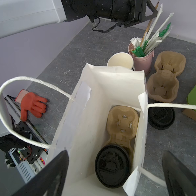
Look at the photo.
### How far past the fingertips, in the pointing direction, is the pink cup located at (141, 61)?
Around 14 in

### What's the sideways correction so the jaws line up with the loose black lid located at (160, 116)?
6 in to the right

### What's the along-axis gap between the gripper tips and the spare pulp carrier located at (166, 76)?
Around 13 in

